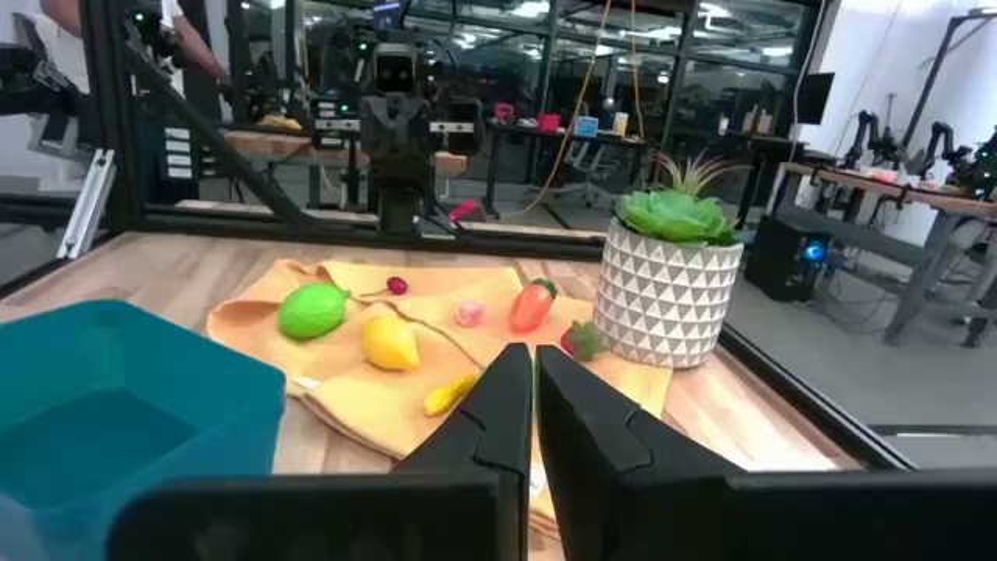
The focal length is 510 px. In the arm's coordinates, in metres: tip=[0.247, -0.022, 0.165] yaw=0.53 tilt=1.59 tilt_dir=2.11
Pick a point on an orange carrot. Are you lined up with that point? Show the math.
Orange carrot: at (535, 301)
Spot straight below the gripper: below the image
Gap right in the image ~ 0.046 m
Gap up in the image ~ 0.397 m
Image right, in the arm's axes = (cos(yaw), sin(yaw)) = (cos(0.53), sin(0.53)) = (0.863, 0.506)
Image up, in the arm's axes = (-sin(yaw), cos(yaw)) = (-0.506, 0.863)
Move = gap right * image right + gap up * image up = 0.046 * (0.863, 0.506) + 0.397 * (-0.506, 0.863) = (-0.161, 0.366) m
Target = tip + move = (0.247, -0.022) + (-0.161, 0.366) = (0.086, 0.344) m
Length of the move = sqrt((-0.161)**2 + 0.366**2) = 0.400 m
Lined up (within 0.02 m)? 0.400 >= 0.02, so no
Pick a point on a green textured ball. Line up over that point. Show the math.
Green textured ball: at (313, 309)
Spot straight below the gripper: below the image
Gap right in the image ~ -0.158 m
Gap up in the image ~ 0.321 m
Image right, in the arm's axes = (cos(yaw), sin(yaw)) = (cos(0.53), sin(0.53)) = (0.863, 0.506)
Image up, in the arm's axes = (-sin(yaw), cos(yaw)) = (-0.506, 0.863)
Move = gap right * image right + gap up * image up = -0.158 * (0.863, 0.506) + 0.321 * (-0.506, 0.863) = (-0.299, 0.197) m
Target = tip + move = (0.247, -0.022) + (-0.299, 0.197) = (-0.052, 0.175) m
Length of the move = sqrt((-0.299)**2 + 0.197**2) = 0.358 m
Lined up before moving (within 0.02 m)? 0.358 >= 0.02, so no
